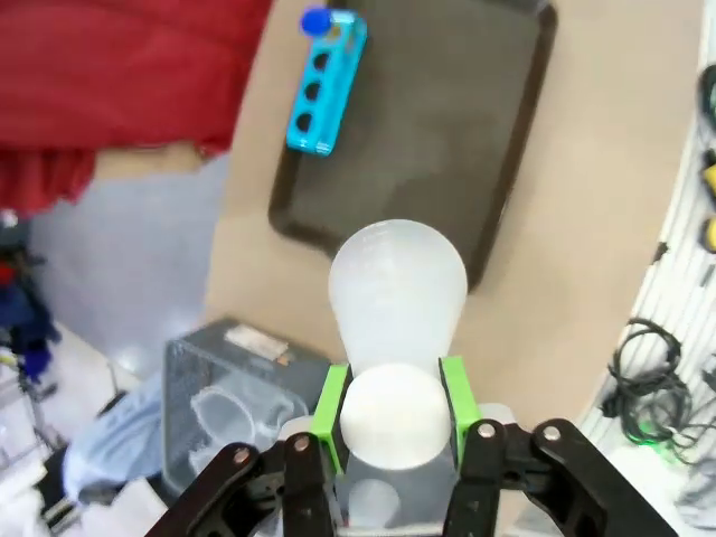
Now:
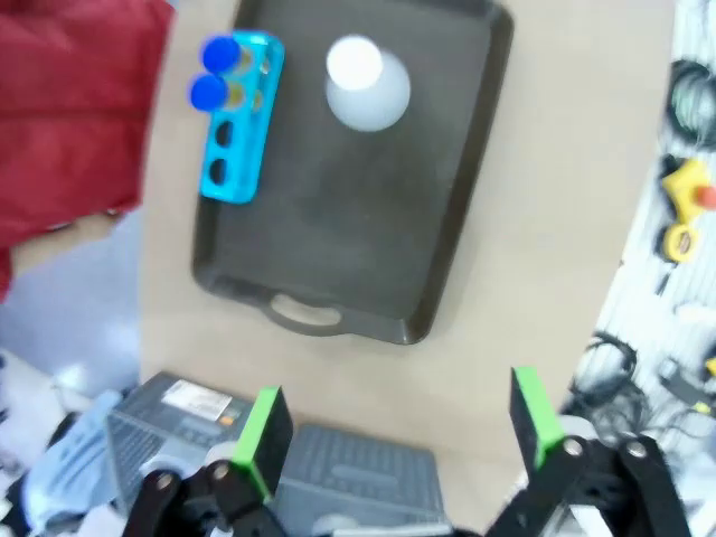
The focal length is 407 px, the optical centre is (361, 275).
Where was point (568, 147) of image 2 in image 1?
[609, 123]
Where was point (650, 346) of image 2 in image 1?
[695, 340]
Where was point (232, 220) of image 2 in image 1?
[308, 174]
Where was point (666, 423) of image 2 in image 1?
[709, 422]
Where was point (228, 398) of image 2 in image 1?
[286, 344]
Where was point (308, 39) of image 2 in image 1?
[384, 24]
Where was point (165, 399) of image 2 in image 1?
[227, 338]
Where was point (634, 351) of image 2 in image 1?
[679, 344]
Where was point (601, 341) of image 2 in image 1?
[647, 329]
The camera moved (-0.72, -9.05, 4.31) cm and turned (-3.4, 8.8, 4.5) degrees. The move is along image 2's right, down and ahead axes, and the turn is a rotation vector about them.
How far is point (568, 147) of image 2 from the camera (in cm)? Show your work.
Same point in image 1: (609, 123)
Lens distortion: too large to triangulate
Depth ≈ 39.6 cm
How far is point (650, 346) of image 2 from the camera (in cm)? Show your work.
Same point in image 1: (695, 340)
Lens distortion: too large to triangulate
Depth ≈ 59.9 cm
